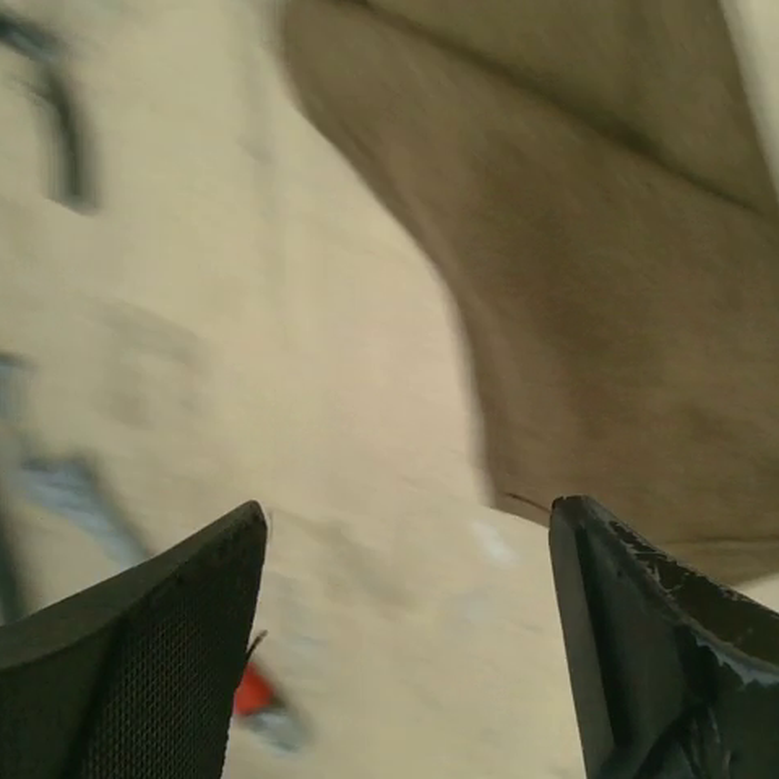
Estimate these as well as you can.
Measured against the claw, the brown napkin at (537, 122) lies right.
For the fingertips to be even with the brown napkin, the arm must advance eleven centimetres.
